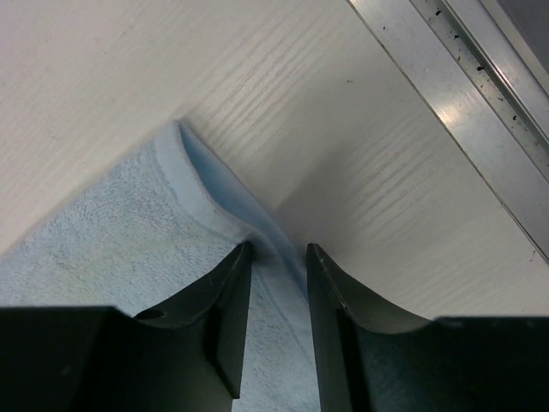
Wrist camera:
Say how far the surface at x=169, y=266 is from the surface at x=256, y=41.
I'd say 10.7 centimeters.
Estimate how far from the lens the surface at x=292, y=257 is.
I'd say 15.2 centimeters.
Work out how far the surface at x=493, y=216 is from the camera's viewpoint.
The camera is 14.4 centimeters from the surface at x=493, y=216.
what is the distance from camera to the surface at x=169, y=266 minus the distance to the surface at x=482, y=377
Approximately 13.1 centimeters.
